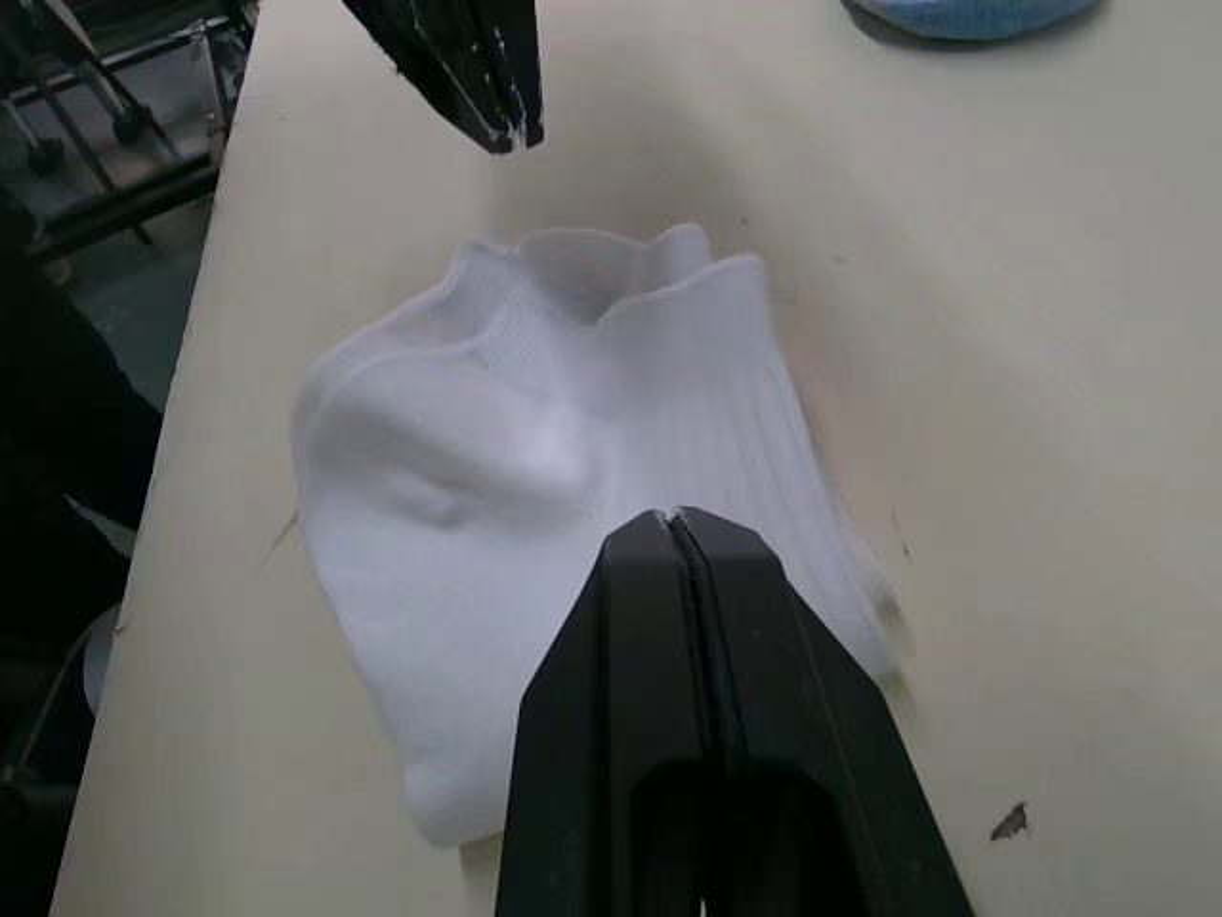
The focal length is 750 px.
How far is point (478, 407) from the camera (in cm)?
14.6
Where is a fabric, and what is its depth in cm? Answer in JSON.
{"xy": [587, 381], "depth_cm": 15.2}
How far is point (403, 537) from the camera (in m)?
0.14
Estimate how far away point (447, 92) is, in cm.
11.6
